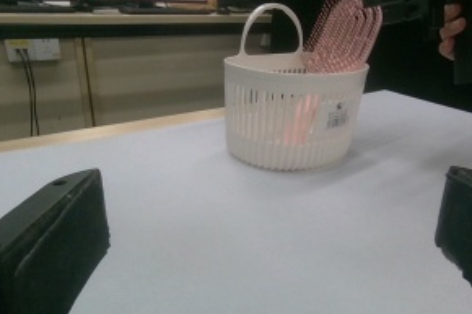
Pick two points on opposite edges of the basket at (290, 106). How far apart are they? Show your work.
True size ≈ 13.8 cm
Edge pixels: (225, 75), (358, 106)
Apparent size = √((358 - 225)² + (106 - 75)²) = 137 px
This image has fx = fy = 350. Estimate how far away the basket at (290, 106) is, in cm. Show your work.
Distance = focal length · true size / apparent size = 350 · 13.8 / 137 = 35.3 cm
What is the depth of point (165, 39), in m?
1.501
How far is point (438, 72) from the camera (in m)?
1.048
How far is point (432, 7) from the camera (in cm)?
34.7
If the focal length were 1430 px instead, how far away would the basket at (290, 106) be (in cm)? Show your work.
Distance = focal length · true size / apparent size = 1430 · 13.8 / 137 = 144.0 cm
